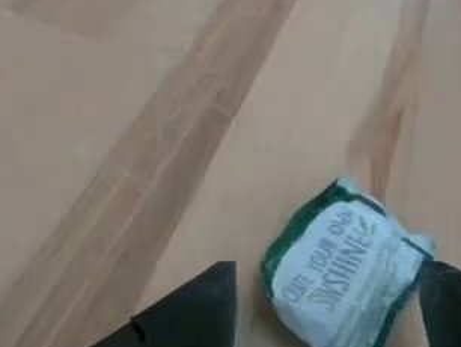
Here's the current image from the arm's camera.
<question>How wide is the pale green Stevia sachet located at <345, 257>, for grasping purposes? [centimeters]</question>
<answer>3.3 centimeters</answer>
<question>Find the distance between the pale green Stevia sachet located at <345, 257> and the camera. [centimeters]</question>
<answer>11.7 centimeters</answer>
